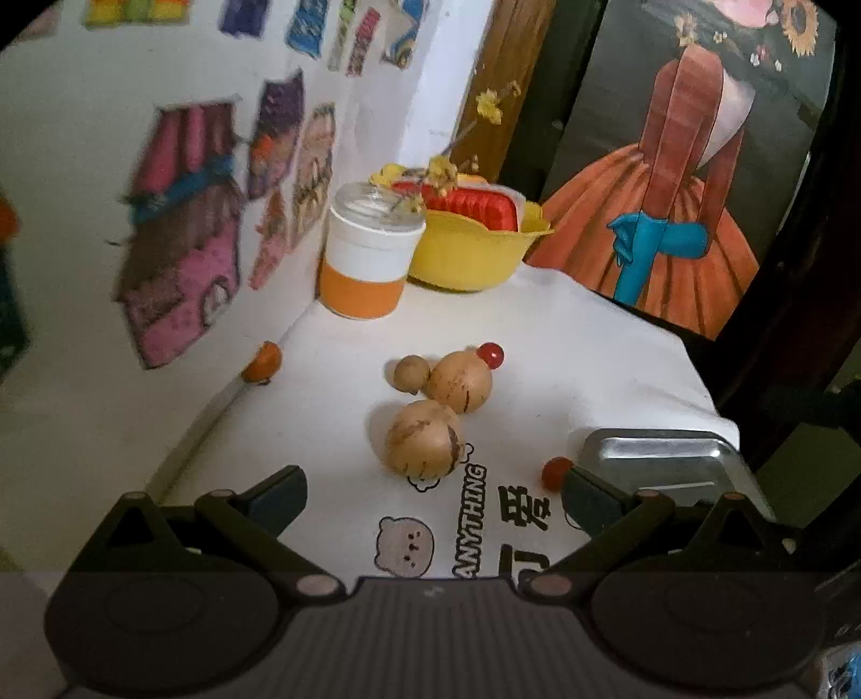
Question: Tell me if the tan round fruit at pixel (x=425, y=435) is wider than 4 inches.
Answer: No

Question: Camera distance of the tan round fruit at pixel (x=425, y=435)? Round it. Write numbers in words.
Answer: Nine inches

